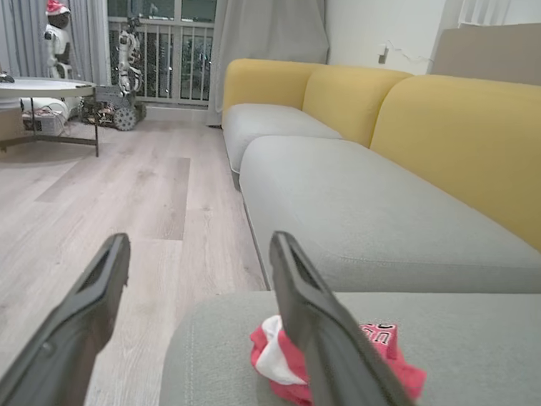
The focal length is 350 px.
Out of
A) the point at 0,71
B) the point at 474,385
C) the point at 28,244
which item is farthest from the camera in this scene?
the point at 0,71

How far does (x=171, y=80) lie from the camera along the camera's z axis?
141.93 inches

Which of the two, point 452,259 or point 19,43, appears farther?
point 19,43

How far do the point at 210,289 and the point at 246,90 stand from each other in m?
2.01

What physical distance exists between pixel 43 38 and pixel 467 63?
3.15 m

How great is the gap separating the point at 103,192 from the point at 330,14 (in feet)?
8.63

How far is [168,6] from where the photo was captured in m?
3.39

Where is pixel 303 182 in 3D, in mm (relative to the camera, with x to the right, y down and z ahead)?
(93, -60, 1097)

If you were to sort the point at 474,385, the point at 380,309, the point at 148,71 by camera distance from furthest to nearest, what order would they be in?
the point at 148,71, the point at 380,309, the point at 474,385

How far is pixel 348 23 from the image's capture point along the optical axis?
2882 mm

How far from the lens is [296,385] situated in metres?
0.36

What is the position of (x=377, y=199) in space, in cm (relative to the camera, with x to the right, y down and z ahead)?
(27.7, -1.1, 102.8)

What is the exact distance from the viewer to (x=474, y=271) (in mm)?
811

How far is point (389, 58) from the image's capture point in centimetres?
229.7

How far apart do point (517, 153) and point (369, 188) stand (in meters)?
0.36

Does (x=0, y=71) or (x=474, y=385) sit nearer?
(x=474, y=385)

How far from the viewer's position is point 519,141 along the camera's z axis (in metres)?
1.04

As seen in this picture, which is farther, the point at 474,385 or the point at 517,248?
the point at 517,248

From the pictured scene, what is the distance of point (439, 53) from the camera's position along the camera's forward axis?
186.9 centimetres

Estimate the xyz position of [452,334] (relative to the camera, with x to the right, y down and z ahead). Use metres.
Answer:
(0.242, 0.178, 0.552)

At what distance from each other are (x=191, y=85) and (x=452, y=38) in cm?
254.3

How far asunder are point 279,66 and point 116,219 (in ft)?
6.05

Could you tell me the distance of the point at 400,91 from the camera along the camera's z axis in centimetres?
165.3
